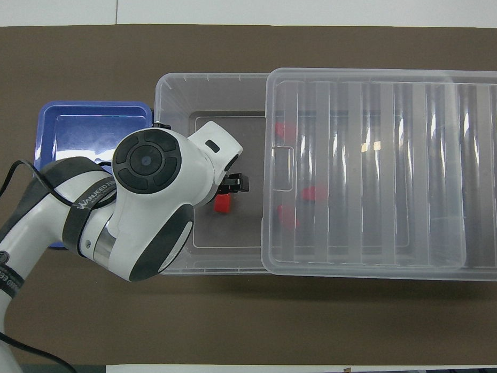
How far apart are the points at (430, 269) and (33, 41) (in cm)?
103.0
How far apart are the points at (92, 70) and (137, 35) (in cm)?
13.8
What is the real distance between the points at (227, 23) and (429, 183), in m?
0.600
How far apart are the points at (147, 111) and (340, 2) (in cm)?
54.1
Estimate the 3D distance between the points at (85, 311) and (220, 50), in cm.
68.0
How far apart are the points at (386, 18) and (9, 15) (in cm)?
93.5
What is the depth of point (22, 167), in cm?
85.7
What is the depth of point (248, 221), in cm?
84.3
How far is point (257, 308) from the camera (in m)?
0.822
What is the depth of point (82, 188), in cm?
40.9
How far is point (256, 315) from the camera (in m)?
0.818
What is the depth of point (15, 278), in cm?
38.7
